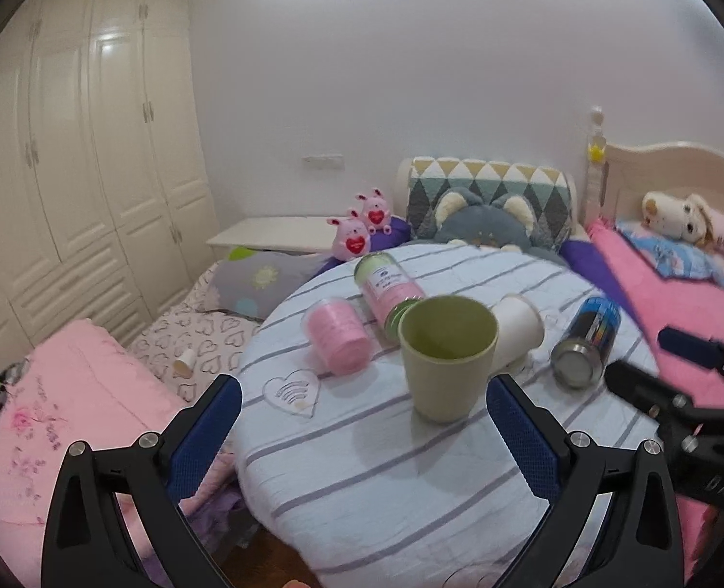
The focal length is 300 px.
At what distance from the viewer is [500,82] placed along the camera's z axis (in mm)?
902

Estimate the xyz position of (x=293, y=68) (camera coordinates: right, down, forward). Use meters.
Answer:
(-0.353, -1.163, 1.188)

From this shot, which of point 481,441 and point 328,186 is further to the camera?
point 328,186

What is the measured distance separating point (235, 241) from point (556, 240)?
1.49 m

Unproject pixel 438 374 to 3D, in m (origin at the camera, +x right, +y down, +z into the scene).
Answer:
(0.055, 0.058, 0.205)

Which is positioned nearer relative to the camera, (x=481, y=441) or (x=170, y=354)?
(x=481, y=441)

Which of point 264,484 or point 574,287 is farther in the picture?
point 574,287

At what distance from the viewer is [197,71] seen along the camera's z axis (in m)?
1.35

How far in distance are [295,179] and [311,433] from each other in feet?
5.03

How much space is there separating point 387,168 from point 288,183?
596 mm

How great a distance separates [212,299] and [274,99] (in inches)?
43.38

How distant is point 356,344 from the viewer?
0.31 m

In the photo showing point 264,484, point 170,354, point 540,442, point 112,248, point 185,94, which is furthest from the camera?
point 185,94

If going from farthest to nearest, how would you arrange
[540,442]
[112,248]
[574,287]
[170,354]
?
[112,248], [170,354], [574,287], [540,442]

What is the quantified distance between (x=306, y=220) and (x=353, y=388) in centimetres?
141.5

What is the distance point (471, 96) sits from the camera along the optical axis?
990 millimetres

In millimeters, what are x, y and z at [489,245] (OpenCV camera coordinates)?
(432, -163, 933)

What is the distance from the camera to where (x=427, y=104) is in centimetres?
108.4

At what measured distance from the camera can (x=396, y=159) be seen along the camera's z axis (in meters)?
1.28

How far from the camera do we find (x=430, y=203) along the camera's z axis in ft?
3.65

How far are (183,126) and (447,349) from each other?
2.08m

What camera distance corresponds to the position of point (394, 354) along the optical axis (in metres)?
0.34

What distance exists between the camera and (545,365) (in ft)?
0.96
